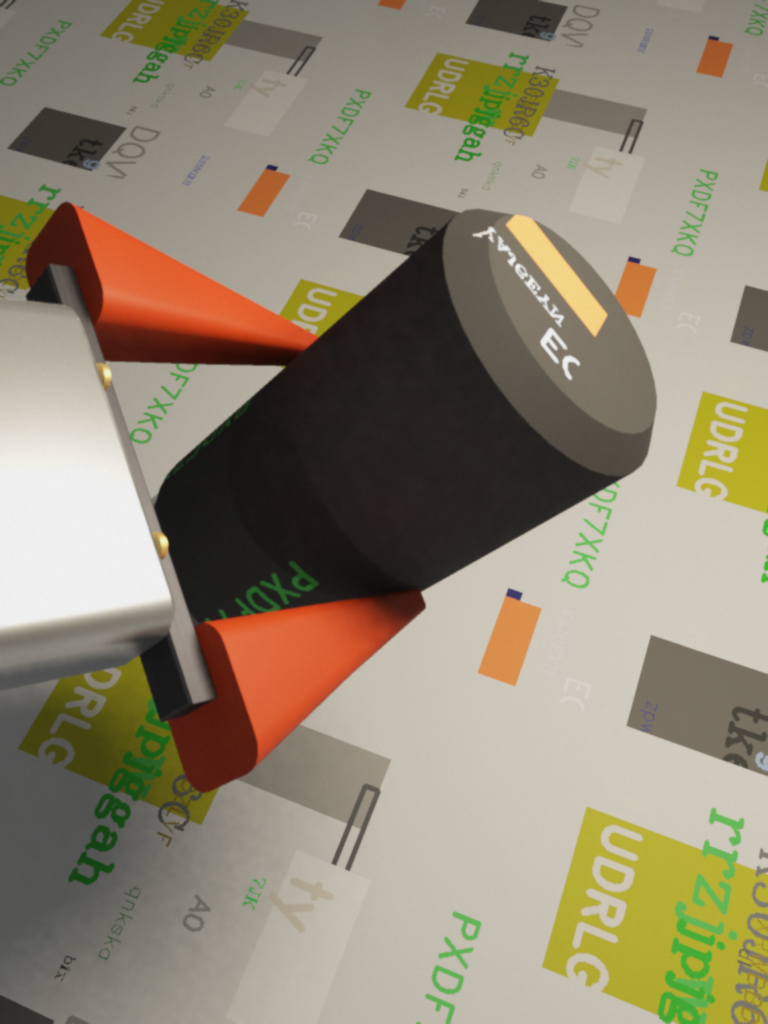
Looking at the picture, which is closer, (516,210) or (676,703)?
(676,703)

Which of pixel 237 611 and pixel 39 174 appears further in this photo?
pixel 39 174

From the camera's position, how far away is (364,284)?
1.600ft

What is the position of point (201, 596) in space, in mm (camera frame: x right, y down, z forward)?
(-43, 20, 228)

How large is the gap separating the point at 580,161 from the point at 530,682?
312 mm

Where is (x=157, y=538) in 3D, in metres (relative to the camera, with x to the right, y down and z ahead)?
(-0.039, 0.005, 0.165)

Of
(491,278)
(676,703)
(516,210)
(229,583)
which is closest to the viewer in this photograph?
(491,278)

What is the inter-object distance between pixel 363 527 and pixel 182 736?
2.17 inches

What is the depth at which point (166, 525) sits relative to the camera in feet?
0.763

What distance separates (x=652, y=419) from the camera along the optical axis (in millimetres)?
193

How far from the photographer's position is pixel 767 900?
331mm

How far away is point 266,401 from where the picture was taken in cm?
21.3

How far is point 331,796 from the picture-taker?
1.154 feet

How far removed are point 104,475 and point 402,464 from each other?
0.056m

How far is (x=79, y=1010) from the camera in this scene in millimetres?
316

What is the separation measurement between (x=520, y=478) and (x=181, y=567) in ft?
0.298

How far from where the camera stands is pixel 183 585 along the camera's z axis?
0.230m

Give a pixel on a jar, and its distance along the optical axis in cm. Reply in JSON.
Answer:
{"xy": [416, 429], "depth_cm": 18.0}
